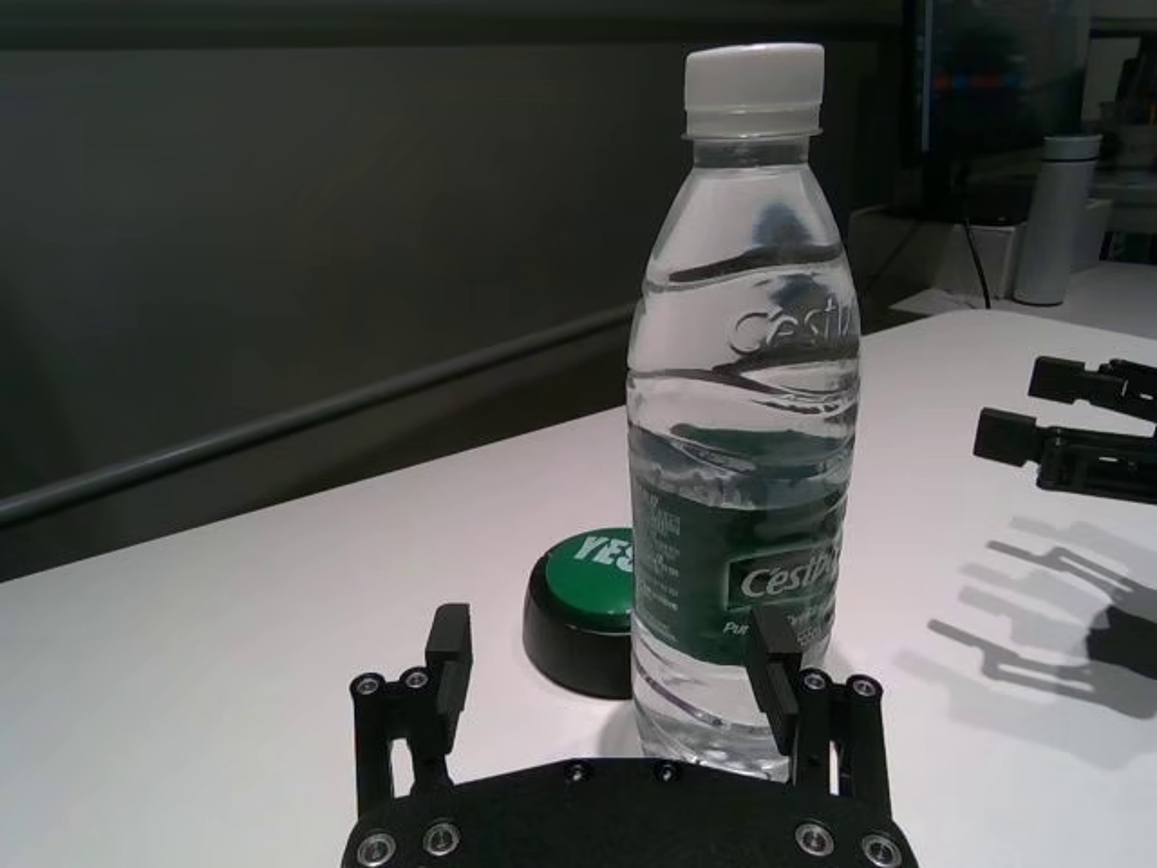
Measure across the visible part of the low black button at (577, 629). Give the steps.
Real size ≈ 7.0 cm
Opposite edges: (577, 536), (577, 693)
Apparent size = 693 - 536 = 157 px
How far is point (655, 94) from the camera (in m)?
0.936
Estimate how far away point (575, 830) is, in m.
0.095
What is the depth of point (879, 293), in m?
1.133
